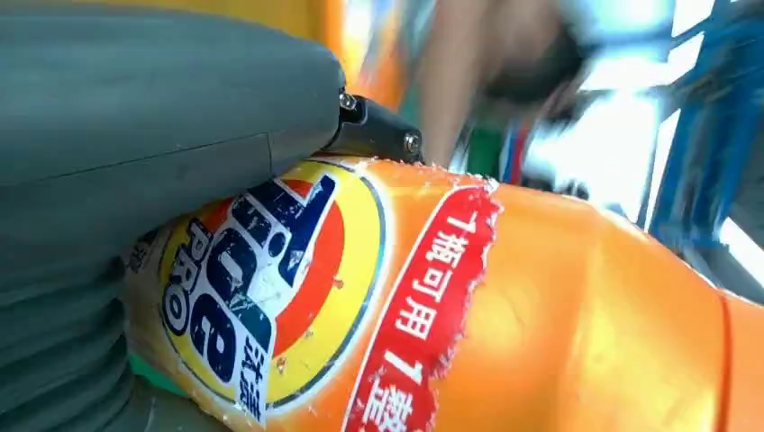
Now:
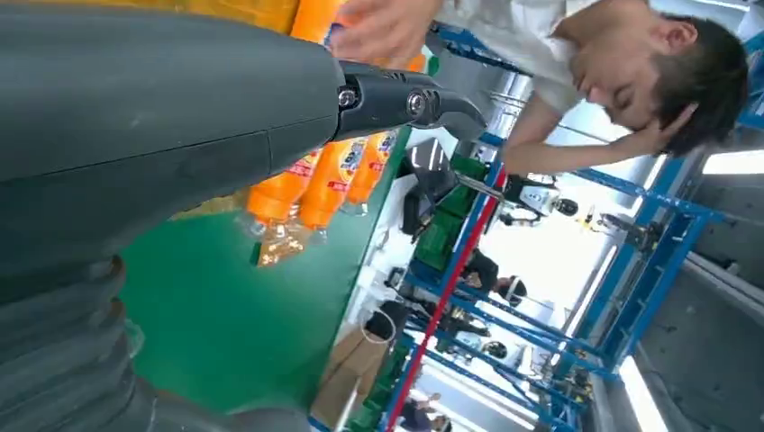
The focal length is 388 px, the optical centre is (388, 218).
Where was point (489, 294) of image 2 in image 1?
hidden
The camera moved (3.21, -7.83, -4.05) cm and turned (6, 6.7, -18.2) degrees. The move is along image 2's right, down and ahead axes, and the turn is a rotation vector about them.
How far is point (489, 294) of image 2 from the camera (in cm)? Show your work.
Match in image 1: hidden, so can't triangulate
Depth by eye ≈ 290.5 cm
